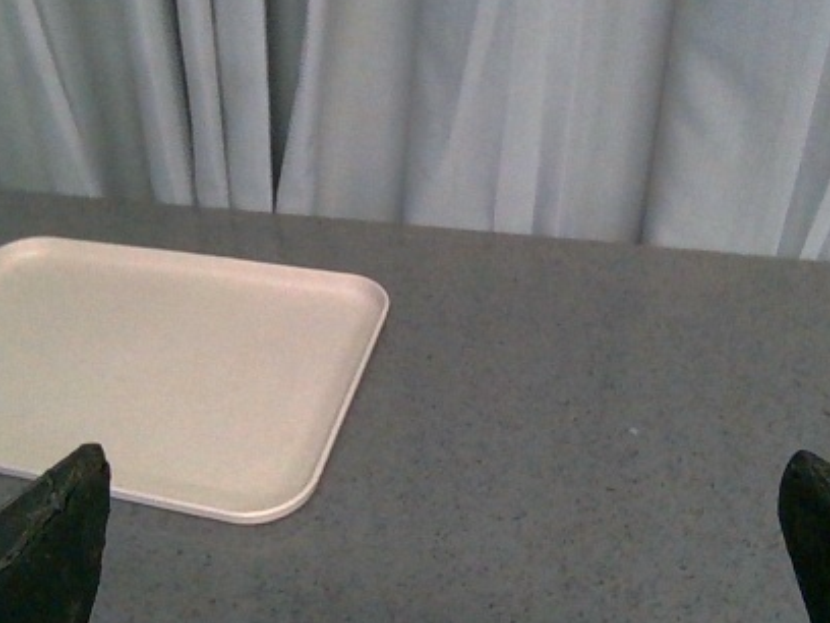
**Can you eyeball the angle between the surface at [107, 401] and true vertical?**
around 89 deg

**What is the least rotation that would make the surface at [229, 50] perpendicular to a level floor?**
around 4 deg

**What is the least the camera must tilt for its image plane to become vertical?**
around 33 deg

